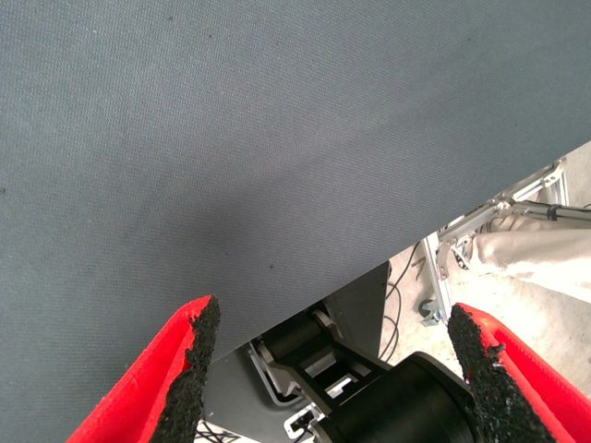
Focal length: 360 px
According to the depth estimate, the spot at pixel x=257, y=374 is 797 millimetres from the camera.
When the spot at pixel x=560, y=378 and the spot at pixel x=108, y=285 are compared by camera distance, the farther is the spot at pixel x=108, y=285.
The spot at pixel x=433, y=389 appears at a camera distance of 403 millimetres.
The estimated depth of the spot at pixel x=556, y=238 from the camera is 1089 millimetres.
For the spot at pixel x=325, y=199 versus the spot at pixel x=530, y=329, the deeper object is the spot at pixel x=530, y=329.
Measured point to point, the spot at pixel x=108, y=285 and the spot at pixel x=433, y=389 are 391 millimetres apart.
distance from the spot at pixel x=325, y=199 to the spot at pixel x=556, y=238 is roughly 1214 millimetres
